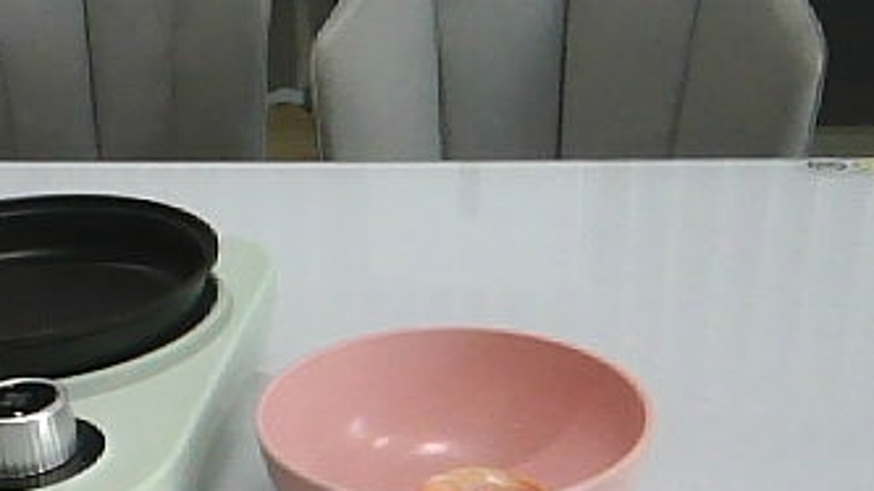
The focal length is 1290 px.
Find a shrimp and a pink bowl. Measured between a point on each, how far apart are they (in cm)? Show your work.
Shrimp: at (473, 481), depth ~ 47.3 cm
Pink bowl: at (368, 416), depth ~ 48.1 cm
Difference in the image plane ~ 4.5 cm
Depth difference = 48.1 - 47.3 = 0.8 cm
Straight-line distance = sqrt(difference in the image plane**2 + depth difference**2) = sqrt(4.5**2 + 0.8**2) = 4.6 cm
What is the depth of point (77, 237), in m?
0.587
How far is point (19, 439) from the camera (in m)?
0.397
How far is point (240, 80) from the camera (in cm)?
170.7
